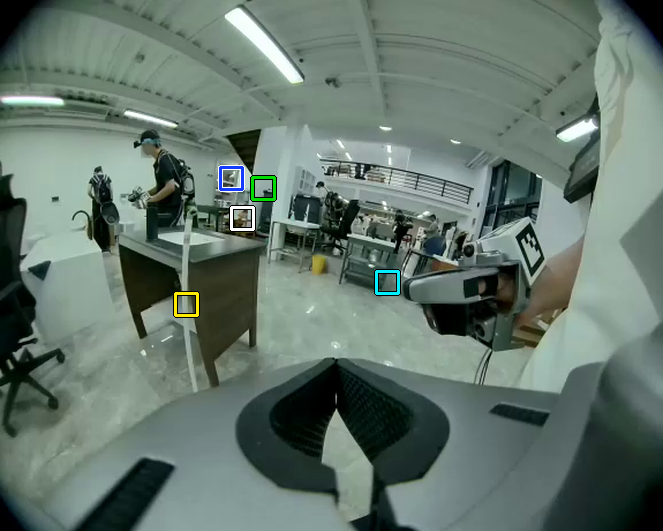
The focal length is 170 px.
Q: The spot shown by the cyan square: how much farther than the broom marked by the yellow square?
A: Roughly 8.0 feet.
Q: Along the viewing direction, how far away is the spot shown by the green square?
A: Roughly 11.2 feet.
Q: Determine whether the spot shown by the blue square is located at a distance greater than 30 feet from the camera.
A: No.
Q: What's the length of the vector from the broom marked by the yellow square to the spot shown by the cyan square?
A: Roughly 9.4 feet.
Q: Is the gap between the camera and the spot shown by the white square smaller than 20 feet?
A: Yes.
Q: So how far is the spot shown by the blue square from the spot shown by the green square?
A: Roughly 8.0 feet.
